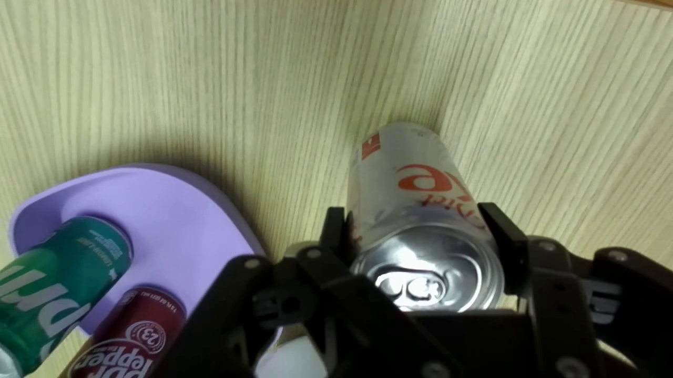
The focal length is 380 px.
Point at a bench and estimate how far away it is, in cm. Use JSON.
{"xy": [252, 79], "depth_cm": 22.9}
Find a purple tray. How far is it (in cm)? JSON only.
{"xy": [173, 210], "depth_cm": 28.1}
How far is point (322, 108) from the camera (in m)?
0.23
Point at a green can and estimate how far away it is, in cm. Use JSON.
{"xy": [58, 294], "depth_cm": 23.5}
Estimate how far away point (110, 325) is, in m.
0.28
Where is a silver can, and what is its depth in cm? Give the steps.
Pixel: (420, 210)
Opposite edges: (351, 222), (480, 213)
Apparent span = sqrt((480 - 351)^2 + (222 - 213)^2) = 129 px
Real span ≈ 4.8 cm
Depth = focal length * real span / apparent span = 380 * 4.8 / 129 = 14.1 cm
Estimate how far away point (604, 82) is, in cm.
20.8
